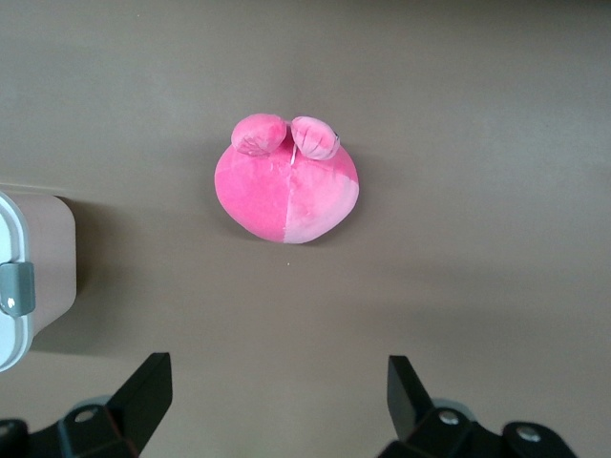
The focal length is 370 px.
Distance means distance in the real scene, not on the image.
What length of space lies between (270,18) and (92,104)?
11.43 inches

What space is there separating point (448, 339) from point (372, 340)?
121mm

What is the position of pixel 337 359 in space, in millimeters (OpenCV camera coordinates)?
(48, 210, 600)

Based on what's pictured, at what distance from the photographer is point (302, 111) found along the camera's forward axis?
21.23 inches

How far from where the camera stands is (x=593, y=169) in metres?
0.545

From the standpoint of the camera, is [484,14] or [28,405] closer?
[484,14]

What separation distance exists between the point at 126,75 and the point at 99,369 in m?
0.472

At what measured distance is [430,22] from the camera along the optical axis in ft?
1.695

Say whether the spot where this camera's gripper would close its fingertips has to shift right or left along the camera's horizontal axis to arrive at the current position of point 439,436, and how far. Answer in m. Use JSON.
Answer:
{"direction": "right", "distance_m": 0.046}

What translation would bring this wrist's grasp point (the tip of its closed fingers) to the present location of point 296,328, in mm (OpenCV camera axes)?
(-8, 98, 429)

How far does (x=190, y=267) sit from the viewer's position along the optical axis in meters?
0.580

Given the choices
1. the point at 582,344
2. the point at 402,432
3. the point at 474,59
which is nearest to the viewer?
the point at 402,432

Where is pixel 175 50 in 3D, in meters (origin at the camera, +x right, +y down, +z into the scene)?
(-0.191, -0.260, 0.527)

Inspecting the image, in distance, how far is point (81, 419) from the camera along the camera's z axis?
10.3cm

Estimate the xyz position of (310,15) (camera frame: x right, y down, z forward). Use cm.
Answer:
(0.4, -30.3, 51.8)

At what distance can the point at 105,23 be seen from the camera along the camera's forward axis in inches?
20.60

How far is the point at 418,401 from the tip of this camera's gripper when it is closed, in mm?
67

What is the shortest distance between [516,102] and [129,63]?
56.4 cm

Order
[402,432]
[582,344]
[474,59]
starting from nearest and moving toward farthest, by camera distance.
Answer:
[402,432] < [474,59] < [582,344]

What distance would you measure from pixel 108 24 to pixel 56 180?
243 millimetres

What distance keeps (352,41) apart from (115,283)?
51.7 centimetres

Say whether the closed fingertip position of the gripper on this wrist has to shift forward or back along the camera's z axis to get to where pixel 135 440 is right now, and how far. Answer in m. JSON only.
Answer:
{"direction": "back", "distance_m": 0.040}

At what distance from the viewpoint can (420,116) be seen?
53.8 cm

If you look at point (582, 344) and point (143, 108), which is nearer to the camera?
point (143, 108)

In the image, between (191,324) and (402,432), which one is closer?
(402,432)

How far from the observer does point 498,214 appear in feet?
1.833

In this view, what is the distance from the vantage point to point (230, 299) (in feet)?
1.925
